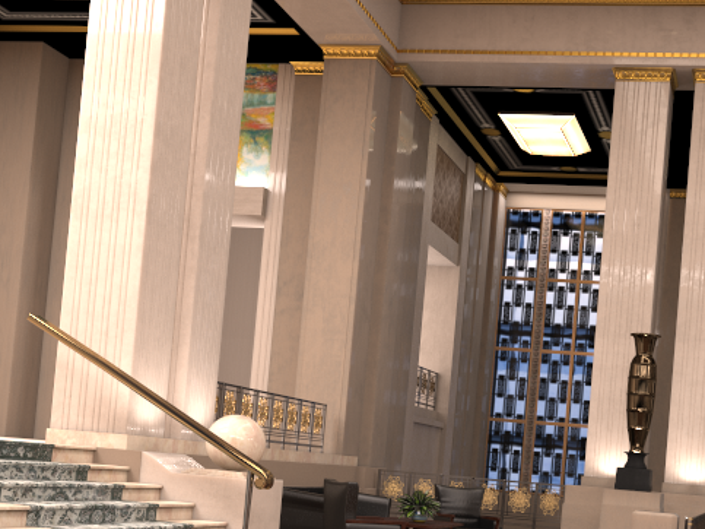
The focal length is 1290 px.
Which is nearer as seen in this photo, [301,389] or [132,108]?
[132,108]

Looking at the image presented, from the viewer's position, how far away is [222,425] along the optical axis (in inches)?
426

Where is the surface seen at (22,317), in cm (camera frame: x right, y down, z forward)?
(-446, 76, 1810)

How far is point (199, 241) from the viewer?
12.1 meters

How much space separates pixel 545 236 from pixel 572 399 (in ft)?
10.2

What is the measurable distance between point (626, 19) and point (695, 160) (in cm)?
200

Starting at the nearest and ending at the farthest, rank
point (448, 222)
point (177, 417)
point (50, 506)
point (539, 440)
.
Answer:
1. point (50, 506)
2. point (177, 417)
3. point (448, 222)
4. point (539, 440)

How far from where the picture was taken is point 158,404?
1009 cm

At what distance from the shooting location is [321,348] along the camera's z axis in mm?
16570

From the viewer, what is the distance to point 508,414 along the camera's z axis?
2379 centimetres

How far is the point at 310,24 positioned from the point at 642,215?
4.78m

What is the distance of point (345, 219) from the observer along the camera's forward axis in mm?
16772

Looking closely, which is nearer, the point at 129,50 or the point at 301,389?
the point at 129,50

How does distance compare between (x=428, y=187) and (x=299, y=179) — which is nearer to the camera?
(x=299, y=179)

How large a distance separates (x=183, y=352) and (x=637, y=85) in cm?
764

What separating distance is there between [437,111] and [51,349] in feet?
21.6

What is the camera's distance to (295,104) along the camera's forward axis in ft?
59.2

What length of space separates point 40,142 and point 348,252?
15.7 feet

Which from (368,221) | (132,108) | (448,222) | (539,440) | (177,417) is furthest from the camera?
(539,440)

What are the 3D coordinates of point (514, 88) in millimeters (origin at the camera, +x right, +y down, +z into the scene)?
(2255, -2420, 18106)

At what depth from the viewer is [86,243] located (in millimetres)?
11258

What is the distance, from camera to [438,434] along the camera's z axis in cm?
2134

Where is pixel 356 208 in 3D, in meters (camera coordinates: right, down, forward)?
(0.07, -0.70, 16.75)
